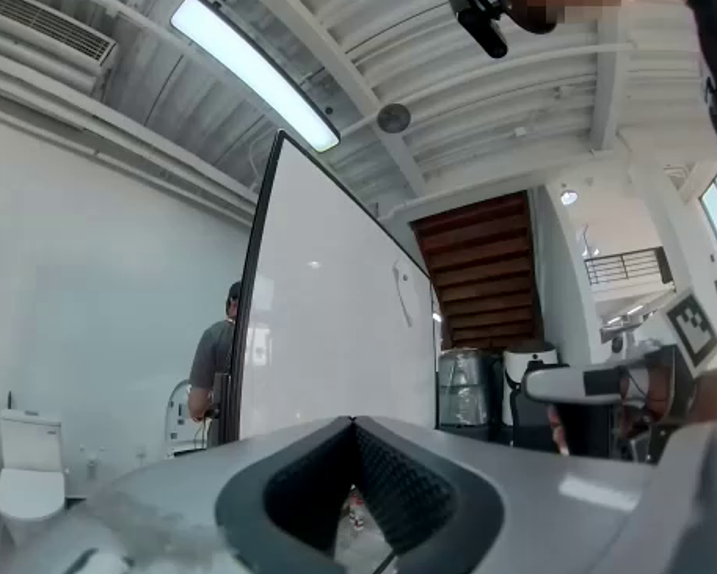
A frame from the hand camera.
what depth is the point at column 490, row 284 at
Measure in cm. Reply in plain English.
The z-distance from the camera to the point at column 490, row 284 is 284.2 centimeters.
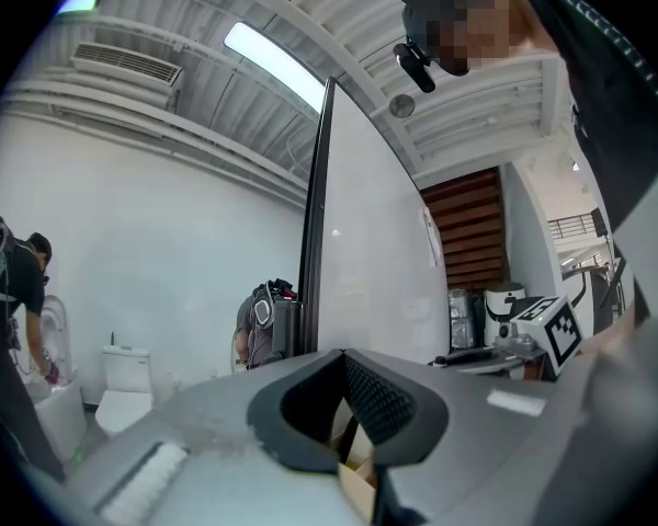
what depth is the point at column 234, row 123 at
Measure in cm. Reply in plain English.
The z-distance from the camera to the point at column 234, row 123 is 131.7 centimeters.
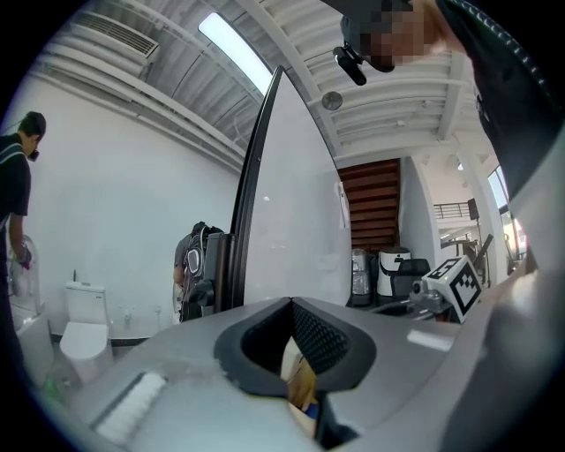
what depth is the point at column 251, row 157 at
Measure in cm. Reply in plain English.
The z-distance from the camera to the point at column 251, row 157 is 16.1 centimeters.
